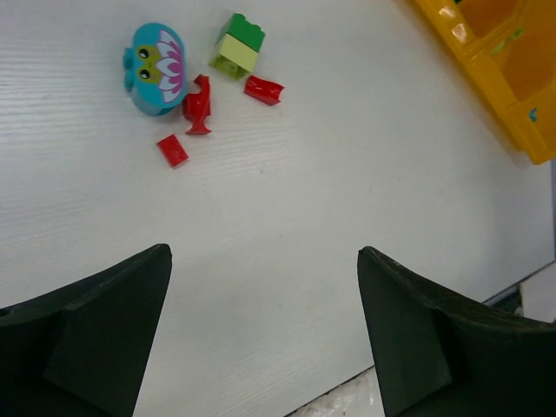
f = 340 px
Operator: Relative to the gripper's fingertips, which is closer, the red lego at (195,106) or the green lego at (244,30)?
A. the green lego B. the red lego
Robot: B.
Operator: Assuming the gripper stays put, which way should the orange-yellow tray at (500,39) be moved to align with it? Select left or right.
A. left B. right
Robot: A.
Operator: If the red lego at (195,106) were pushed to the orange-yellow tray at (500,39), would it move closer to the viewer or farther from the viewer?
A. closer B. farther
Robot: B.
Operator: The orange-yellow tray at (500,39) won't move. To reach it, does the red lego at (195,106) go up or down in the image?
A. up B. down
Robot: A.
